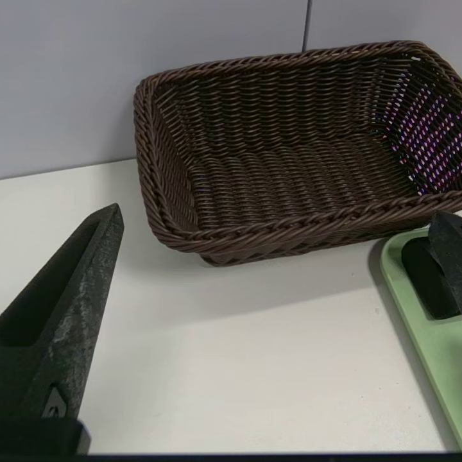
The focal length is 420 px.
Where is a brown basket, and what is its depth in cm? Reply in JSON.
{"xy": [309, 148], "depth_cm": 46.2}
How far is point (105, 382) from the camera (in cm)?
33.5
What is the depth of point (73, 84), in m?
0.384
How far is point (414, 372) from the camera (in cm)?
33.5
